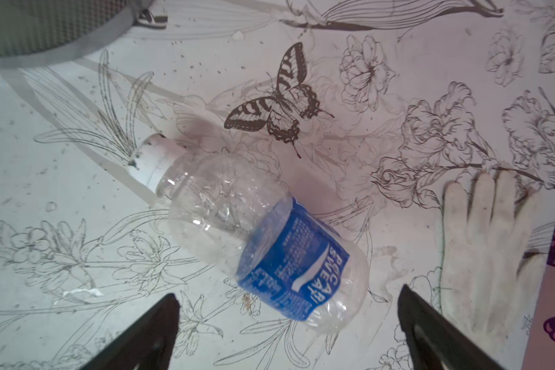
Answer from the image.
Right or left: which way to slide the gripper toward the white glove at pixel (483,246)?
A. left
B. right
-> B
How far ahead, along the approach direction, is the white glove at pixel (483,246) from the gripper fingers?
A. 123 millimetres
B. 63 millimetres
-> A
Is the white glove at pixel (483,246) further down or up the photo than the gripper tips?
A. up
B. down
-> A
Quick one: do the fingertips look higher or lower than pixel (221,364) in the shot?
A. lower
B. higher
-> B
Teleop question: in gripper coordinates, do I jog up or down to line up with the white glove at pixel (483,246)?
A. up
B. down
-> B
